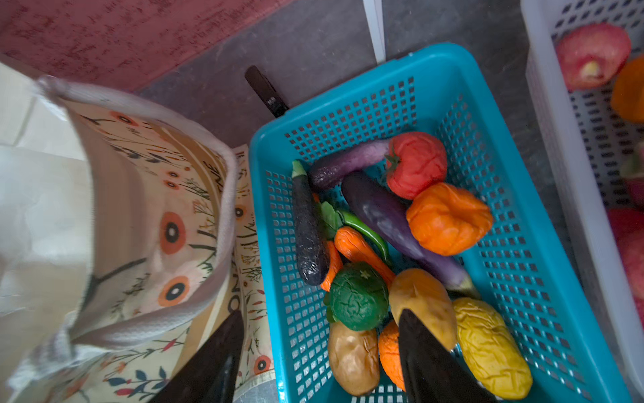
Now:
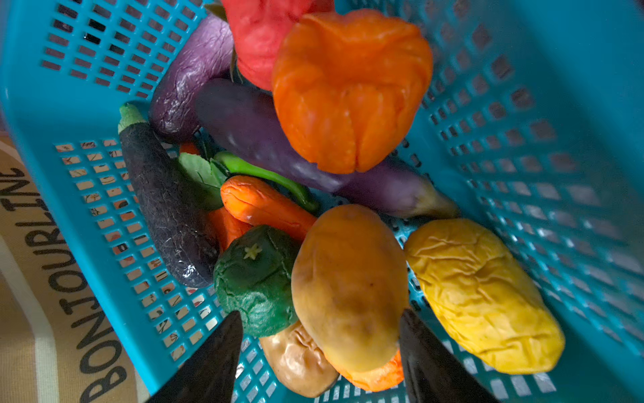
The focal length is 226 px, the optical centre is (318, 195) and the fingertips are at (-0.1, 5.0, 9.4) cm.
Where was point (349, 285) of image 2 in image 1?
[435, 306]
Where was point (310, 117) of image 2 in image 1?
[440, 224]
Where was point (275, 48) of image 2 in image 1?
[419, 185]
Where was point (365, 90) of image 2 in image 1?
[467, 224]
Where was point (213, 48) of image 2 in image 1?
[366, 158]
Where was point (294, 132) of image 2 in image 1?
[425, 226]
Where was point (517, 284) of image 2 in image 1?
[512, 342]
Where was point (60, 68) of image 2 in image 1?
[289, 137]
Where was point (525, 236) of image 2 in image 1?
[520, 320]
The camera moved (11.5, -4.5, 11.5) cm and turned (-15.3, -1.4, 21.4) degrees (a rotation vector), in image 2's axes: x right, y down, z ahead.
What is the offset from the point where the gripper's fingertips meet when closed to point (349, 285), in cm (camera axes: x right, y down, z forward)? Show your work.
Match in image 1: (435, 306)
Lens distortion: small
Corrected for the turn = (435, 306) rotated by (15.3, 1.4, -21.4) degrees = (455, 194)
Parallax in x = 455 - 349 = 106 px
Pixels from centre = 455 - 318 = 137 px
Depth = (focal length * move right - pixels from centre * move ahead) / parallax = (226 * 11.5 - 137 * 11.5) / 106 = (2599 - 1575.5) / 106 = 1023.5 / 106 = 9.7 cm
Right of the camera ~ 1.3 cm
Down from the camera ~ 3.6 cm
From the fingertips = (right, down, depth) - fingertips = (1.3, 3.6, 9.7) - (-0.1, 5.0, 9.4) = (1.4, -1.4, 0.3) cm
Between the fingers? maybe
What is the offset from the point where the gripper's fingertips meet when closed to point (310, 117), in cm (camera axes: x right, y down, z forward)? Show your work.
Match in image 1: (440, 224)
Lens distortion: small
Corrected for the turn = (440, 224) rotated by (15.3, 1.4, -21.4) degrees = (442, 115)
Parallax in x = 442 - 310 = 132 px
Pixels from centre = 442 - 318 = 124 px
Depth = (focal length * move right - pixels from centre * move ahead) / parallax = (226 * 11.5 - 124 * 11.5) / 132 = (2599 - 1426) / 132 = 1173 / 132 = 8.9 cm
Right of the camera ~ -0.3 cm
Down from the camera ~ -2.9 cm
From the fingertips = (right, down, depth) - fingertips = (-0.3, -2.9, 8.9) - (-0.1, 5.0, 9.4) = (-0.2, -7.9, -0.5) cm
Between the fingers? no
